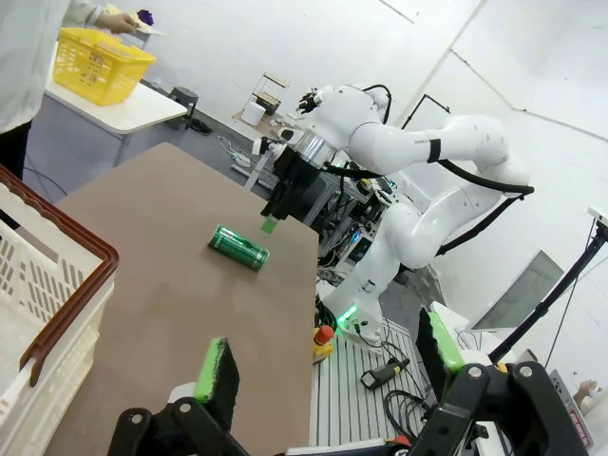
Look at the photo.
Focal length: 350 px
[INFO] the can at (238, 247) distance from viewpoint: 74.6 cm
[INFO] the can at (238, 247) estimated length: 12.8 cm
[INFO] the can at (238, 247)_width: 5.3 cm
